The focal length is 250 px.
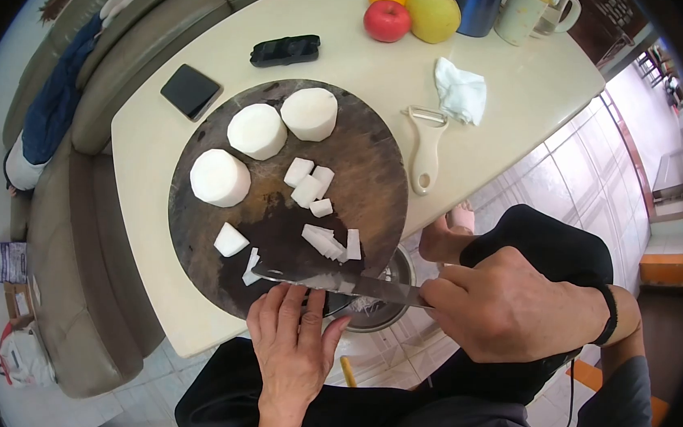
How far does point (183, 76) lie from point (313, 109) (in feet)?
1.154

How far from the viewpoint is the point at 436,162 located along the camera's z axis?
292mm

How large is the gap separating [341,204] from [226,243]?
138mm

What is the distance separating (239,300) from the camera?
0.851ft

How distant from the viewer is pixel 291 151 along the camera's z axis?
0.282 m

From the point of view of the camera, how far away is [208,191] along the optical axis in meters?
0.244

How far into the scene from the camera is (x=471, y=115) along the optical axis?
0.289 meters

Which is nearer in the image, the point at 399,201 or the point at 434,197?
the point at 399,201

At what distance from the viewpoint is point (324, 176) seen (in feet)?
0.871

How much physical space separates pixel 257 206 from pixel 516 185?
0.868 metres

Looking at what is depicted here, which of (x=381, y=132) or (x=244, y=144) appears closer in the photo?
(x=244, y=144)

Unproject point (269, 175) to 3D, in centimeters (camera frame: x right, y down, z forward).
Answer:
(-8.3, -4.5, 28.0)

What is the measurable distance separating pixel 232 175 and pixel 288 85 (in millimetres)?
144

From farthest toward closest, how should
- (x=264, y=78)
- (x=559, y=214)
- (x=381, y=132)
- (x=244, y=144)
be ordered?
(x=559, y=214)
(x=264, y=78)
(x=381, y=132)
(x=244, y=144)

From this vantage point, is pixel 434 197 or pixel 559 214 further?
pixel 559 214

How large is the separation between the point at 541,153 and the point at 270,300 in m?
1.060

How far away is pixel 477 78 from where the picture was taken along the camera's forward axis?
304 mm

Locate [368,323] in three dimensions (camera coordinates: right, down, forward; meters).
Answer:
(0.086, 0.336, 0.710)

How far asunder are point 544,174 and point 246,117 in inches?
39.59

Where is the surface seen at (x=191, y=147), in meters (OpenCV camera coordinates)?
(-0.209, -0.097, 0.298)

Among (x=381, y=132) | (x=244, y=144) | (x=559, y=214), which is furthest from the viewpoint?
(x=559, y=214)

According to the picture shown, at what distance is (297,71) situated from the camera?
34.7 centimetres

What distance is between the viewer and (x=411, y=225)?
296 millimetres
